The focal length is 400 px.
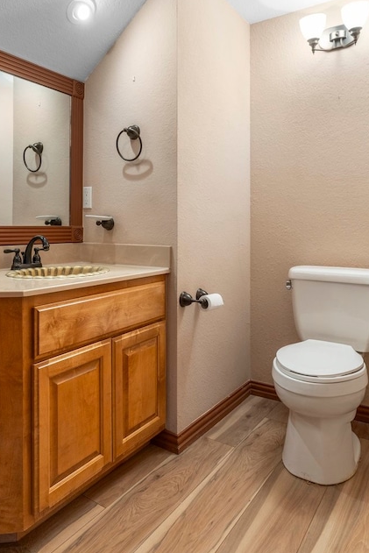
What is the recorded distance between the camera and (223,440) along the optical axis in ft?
6.69

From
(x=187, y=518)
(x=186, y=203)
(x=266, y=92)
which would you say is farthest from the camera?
(x=266, y=92)

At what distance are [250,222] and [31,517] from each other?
179 centimetres

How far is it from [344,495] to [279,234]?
1.27 meters

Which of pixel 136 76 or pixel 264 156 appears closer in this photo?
pixel 136 76

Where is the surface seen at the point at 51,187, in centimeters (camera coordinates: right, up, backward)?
(-68, 46, -199)

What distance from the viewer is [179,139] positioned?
1.74m

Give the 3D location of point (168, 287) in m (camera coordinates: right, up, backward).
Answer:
(-0.08, -0.04, -1.86)

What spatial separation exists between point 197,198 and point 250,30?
1.23m

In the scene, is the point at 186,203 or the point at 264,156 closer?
the point at 186,203

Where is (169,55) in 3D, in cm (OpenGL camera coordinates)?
(-7, 99, -171)

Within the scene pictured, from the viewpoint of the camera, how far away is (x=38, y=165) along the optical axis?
1917 mm

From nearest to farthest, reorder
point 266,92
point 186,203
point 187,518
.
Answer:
point 187,518
point 186,203
point 266,92

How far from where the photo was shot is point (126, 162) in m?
1.92

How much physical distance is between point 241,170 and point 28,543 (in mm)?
1934

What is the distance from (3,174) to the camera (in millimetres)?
1785

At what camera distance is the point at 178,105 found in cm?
172

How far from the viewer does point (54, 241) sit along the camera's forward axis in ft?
6.64

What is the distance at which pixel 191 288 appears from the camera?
1.93 metres

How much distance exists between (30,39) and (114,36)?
412 mm

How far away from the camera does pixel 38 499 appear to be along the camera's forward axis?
1326mm

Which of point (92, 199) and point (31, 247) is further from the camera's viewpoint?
point (92, 199)

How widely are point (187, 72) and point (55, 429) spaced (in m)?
1.55
